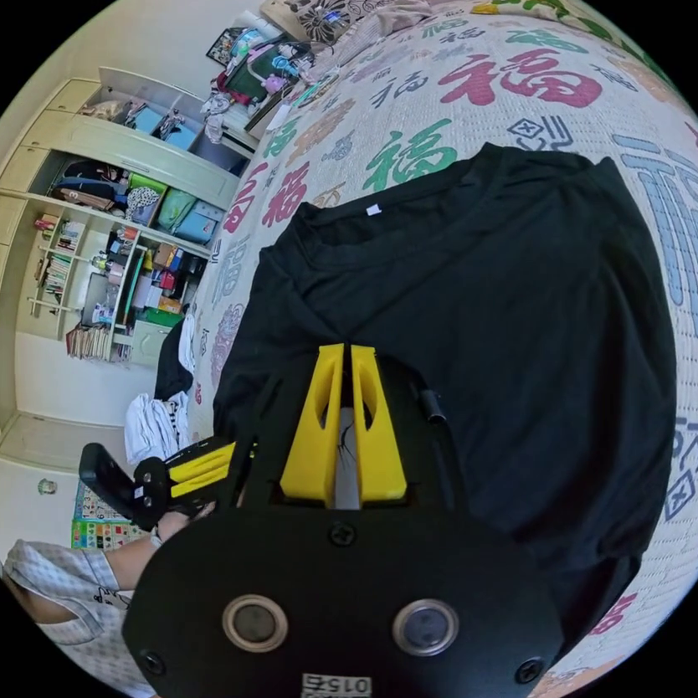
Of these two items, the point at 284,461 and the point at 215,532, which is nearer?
the point at 215,532

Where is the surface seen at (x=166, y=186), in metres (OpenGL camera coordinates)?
(-1.484, 1.345, -1.297)

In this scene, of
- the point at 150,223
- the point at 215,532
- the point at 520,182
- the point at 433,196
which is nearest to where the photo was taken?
the point at 215,532

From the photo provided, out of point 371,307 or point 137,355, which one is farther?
point 137,355

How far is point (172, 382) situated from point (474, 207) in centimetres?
64.1

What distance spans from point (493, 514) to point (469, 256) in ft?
0.45

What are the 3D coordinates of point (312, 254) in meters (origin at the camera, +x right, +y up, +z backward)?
(-0.035, 0.090, -0.213)

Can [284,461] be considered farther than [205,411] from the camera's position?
No

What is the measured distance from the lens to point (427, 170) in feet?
0.49

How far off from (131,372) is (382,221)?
2749mm

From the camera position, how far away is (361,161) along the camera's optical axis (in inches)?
8.12

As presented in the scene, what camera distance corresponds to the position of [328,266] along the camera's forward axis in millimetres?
196

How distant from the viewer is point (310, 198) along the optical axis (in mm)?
257

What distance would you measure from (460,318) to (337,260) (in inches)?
4.55

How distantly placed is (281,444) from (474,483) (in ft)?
0.32

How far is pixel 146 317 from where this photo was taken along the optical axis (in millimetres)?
1561

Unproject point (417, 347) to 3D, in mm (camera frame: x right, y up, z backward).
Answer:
(39, 1, -133)

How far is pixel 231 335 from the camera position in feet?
1.08

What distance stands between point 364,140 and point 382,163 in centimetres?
7.5

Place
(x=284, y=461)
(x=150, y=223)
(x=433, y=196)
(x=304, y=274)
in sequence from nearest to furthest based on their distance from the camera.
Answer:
(x=284, y=461)
(x=433, y=196)
(x=304, y=274)
(x=150, y=223)

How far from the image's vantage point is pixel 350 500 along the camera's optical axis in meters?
0.14

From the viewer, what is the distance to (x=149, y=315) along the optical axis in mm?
1583

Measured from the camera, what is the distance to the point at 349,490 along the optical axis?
5.70 inches
